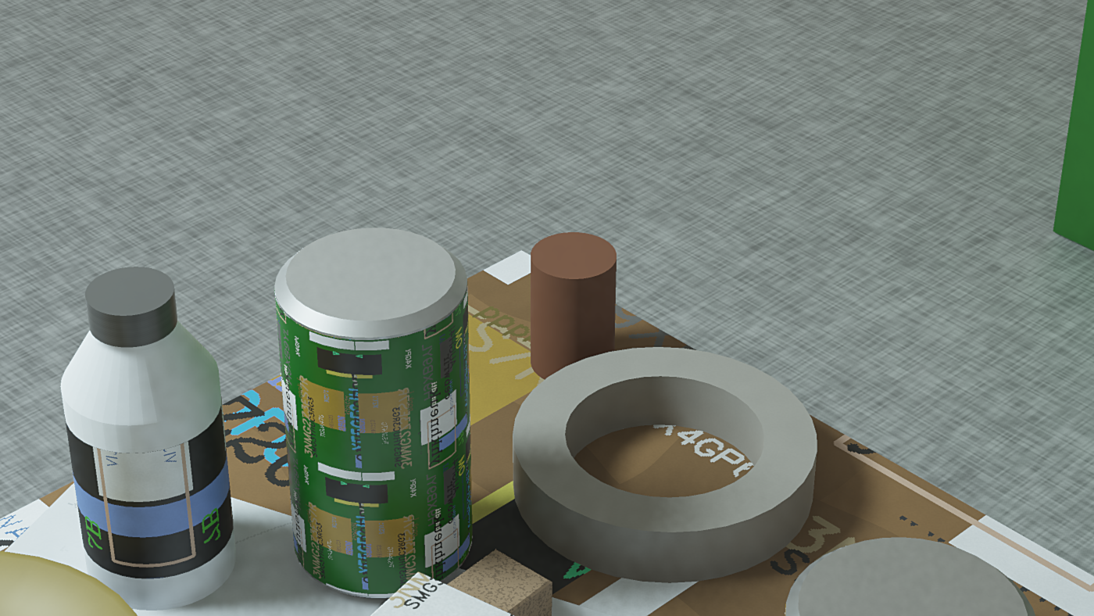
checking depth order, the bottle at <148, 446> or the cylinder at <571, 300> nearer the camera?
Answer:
The bottle.
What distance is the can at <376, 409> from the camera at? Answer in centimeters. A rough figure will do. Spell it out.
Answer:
Seventy-eight centimetres.
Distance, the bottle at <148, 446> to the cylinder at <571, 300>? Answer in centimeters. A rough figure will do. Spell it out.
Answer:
Twenty centimetres.
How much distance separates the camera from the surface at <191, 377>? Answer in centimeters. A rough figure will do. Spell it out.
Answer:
Seventy-nine centimetres.
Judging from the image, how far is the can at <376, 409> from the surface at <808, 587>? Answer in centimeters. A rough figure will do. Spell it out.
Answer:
Sixteen centimetres.
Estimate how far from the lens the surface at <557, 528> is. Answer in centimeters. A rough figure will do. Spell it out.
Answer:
Eighty-five centimetres.
